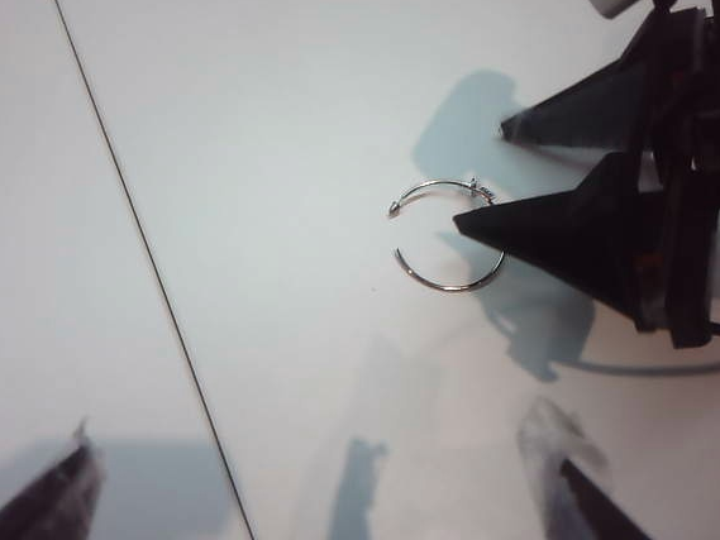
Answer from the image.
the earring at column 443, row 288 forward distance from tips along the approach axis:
148 millimetres
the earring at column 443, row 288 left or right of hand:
right
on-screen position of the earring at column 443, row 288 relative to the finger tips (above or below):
above
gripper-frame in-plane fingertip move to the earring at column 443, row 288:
right 40 millimetres, then down 64 millimetres
